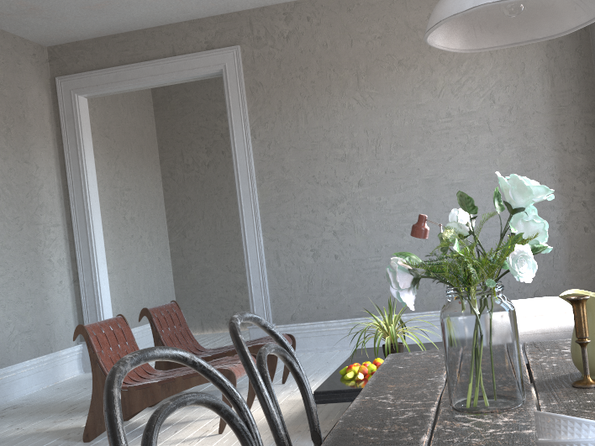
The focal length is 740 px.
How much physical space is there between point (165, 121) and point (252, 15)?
312 centimetres

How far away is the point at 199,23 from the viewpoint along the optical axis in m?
7.26

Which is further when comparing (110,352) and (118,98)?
(118,98)

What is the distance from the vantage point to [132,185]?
9103mm

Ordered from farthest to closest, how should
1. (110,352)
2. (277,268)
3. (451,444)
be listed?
(277,268), (110,352), (451,444)

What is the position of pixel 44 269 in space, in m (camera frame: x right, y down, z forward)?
(-2.39, 0.44, 7.15)

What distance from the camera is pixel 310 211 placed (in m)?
6.99

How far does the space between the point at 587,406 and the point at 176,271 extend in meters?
8.90

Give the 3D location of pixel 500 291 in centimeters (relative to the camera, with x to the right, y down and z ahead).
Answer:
(35, 12, 127)

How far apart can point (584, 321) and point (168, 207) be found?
882cm

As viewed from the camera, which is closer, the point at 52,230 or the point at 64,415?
the point at 64,415

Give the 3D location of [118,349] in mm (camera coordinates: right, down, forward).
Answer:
(-1128, 804, 4755)

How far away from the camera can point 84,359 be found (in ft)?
24.7

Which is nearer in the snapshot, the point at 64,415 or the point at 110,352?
the point at 110,352

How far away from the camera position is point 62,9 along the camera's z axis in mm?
6630

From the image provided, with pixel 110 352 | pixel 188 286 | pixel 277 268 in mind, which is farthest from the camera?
pixel 188 286

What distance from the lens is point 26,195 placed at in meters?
7.03

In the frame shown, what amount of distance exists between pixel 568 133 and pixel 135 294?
5170 millimetres

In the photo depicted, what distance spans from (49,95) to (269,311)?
311 centimetres

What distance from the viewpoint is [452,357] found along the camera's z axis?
4.15 ft

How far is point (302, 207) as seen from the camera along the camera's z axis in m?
7.01

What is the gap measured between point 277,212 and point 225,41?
67.6 inches

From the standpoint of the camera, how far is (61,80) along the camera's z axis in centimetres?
760
